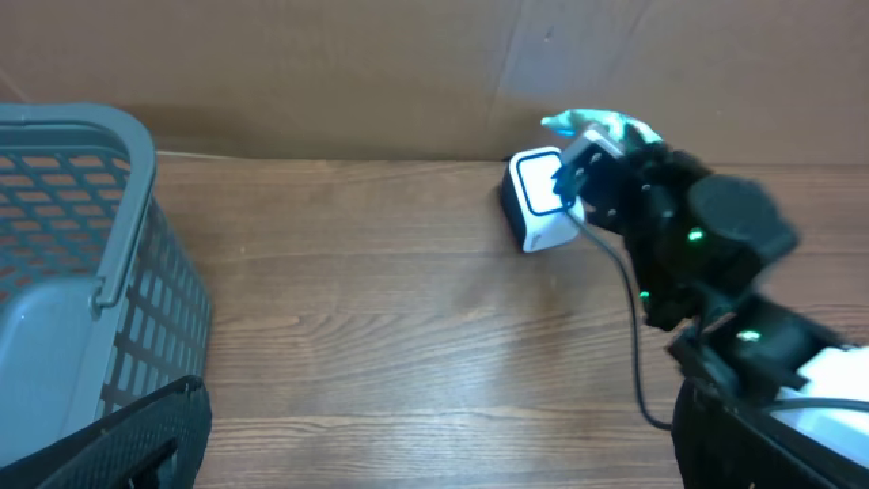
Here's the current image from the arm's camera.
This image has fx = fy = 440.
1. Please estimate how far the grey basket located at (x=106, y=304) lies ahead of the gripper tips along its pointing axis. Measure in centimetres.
About 17.4 cm.
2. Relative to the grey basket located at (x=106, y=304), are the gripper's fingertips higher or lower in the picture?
Lower.
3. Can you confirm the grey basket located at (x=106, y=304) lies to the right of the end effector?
No.
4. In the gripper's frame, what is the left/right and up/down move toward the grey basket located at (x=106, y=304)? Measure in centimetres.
Left 22.2 cm, down 9.2 cm.
